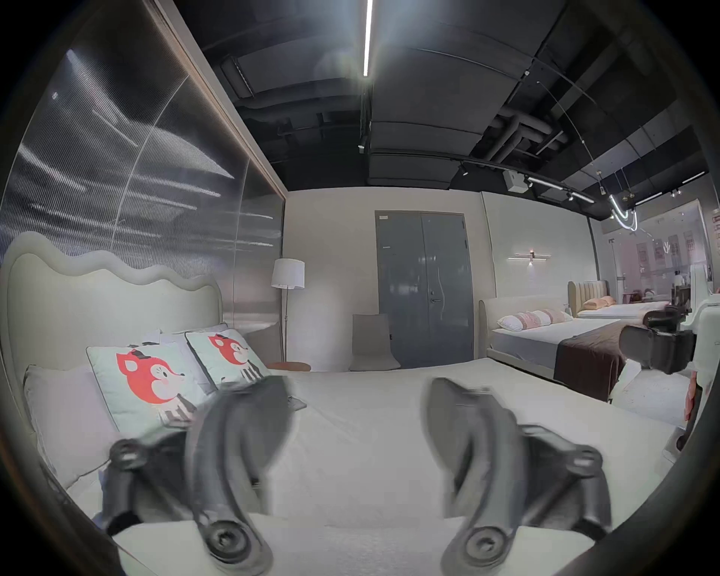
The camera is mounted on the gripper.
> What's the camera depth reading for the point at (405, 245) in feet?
Somewhere near 9.9 feet.
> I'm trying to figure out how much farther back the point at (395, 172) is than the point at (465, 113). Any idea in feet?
Around 4.0 feet, I think.
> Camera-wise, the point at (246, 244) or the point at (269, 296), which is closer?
Should be the point at (246, 244).
